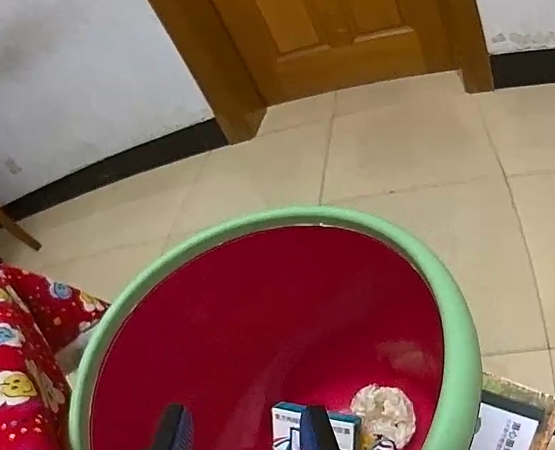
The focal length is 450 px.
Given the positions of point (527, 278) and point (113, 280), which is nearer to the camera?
point (527, 278)

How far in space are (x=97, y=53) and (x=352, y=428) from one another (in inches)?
62.14

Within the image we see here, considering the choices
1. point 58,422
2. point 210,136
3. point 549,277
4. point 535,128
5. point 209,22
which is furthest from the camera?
point 210,136

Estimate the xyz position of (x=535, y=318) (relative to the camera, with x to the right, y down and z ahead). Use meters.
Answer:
(0.474, 0.151, 0.710)

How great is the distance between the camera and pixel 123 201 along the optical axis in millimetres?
1719

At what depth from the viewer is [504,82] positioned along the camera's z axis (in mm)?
1293

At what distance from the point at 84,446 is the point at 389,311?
224mm

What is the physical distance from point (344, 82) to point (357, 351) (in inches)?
57.21

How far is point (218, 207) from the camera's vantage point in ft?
4.57

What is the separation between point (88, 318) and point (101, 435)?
0.939ft

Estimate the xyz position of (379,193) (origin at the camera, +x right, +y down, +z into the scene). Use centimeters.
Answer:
(26.4, -8.5, 114.7)

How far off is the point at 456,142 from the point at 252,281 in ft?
3.42

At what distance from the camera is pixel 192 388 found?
0.33 meters

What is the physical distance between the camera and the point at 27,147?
72.50 inches

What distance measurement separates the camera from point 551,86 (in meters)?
1.23

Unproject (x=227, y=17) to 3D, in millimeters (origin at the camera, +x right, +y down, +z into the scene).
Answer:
(-173, -793, 1561)

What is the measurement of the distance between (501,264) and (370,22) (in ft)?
3.42

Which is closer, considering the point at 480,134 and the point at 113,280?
the point at 480,134

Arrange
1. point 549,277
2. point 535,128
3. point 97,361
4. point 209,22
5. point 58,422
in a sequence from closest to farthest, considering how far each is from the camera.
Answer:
point 58,422 < point 97,361 < point 549,277 < point 535,128 < point 209,22

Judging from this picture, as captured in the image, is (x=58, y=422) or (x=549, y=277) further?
(x=549, y=277)

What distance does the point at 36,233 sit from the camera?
1.91 metres

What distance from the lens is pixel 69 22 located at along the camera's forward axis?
1.40 m

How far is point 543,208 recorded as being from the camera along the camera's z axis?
2.919ft
